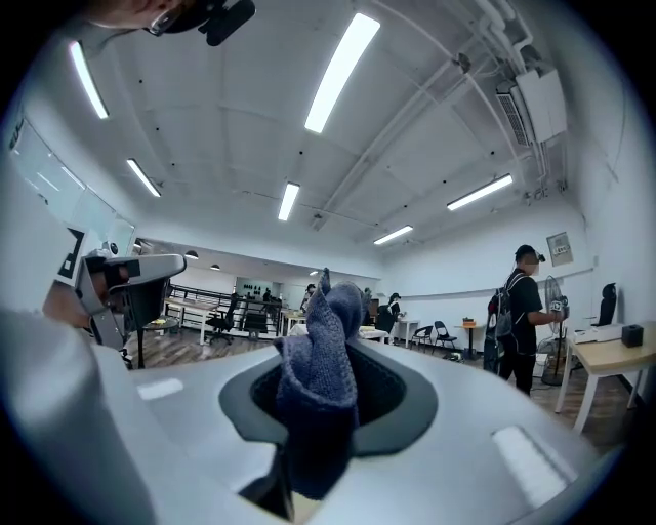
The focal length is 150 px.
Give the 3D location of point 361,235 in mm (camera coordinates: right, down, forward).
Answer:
(1092, -881, 5028)

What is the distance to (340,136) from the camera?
6.779 feet

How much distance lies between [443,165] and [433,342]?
421.3 centimetres

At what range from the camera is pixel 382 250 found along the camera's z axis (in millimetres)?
5861

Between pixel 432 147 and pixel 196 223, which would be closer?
pixel 432 147

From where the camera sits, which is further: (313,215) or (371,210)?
(313,215)

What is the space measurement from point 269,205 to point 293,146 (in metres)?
2.00

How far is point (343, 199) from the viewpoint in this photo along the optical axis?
3.35m

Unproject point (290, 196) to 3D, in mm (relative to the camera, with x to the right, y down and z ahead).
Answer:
(-639, -1101, 2437)

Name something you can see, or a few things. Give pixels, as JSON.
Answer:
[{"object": "cloth", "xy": [314, 379]}]

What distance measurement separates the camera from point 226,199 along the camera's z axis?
3.73 meters

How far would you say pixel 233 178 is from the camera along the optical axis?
3055 millimetres

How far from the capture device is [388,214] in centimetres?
377.7

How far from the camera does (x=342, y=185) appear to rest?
9.463 ft

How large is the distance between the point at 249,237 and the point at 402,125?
13.562 ft

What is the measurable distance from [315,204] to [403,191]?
2.18 meters

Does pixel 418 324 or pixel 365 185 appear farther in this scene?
pixel 418 324

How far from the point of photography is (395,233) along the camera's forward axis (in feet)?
11.60
